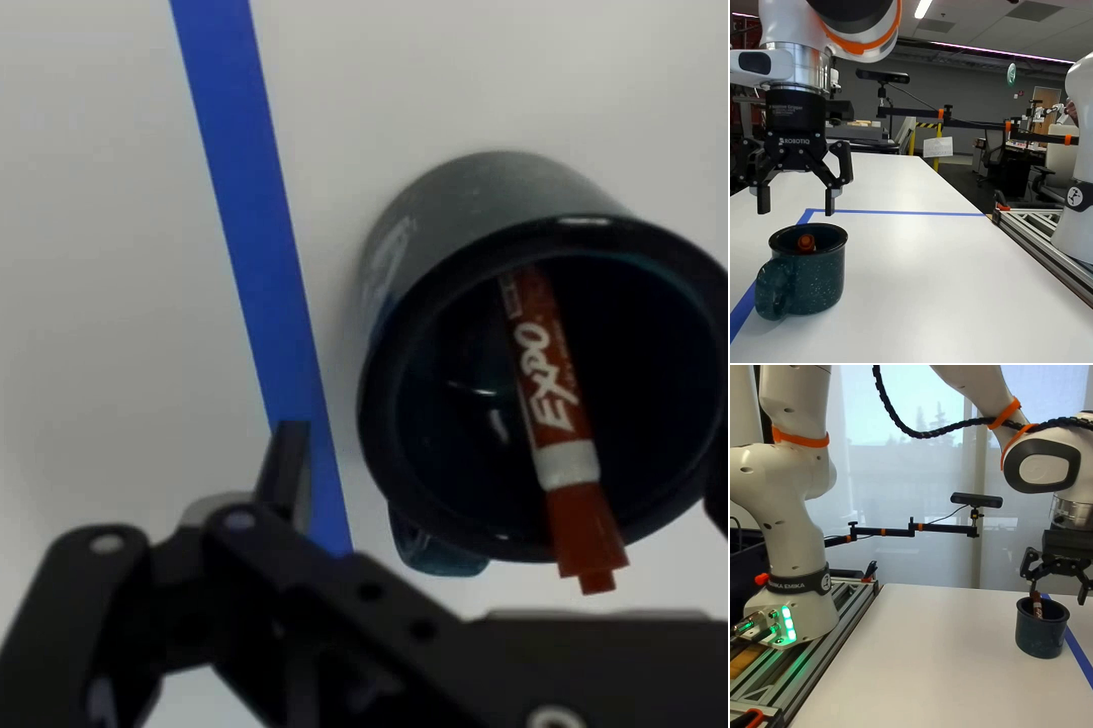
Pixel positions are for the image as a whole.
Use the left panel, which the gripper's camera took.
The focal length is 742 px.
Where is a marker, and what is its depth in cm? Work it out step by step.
Position in the image: (557, 404)
Endpoints: (528, 439), (590, 422)
Size in pixels = sqrt((590 - 528)^2 + (439 - 422)^2) = 64 px
Real size: about 1.7 cm
Depth = focal length * real size / size in pixels = 742 * 1.7 / 64 = 19.7 cm
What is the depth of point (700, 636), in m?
0.09
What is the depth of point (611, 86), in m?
0.24
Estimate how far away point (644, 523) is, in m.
0.21
